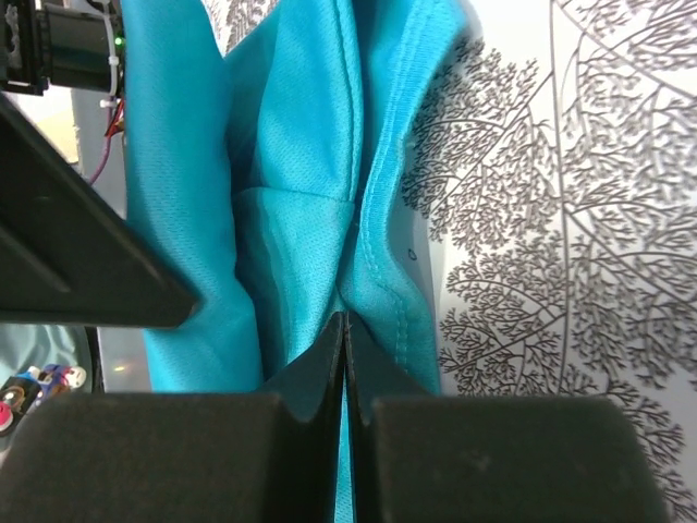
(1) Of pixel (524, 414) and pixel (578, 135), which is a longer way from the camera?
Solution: pixel (578, 135)
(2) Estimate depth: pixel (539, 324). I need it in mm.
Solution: 98 mm
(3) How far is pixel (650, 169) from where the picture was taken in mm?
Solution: 78 mm
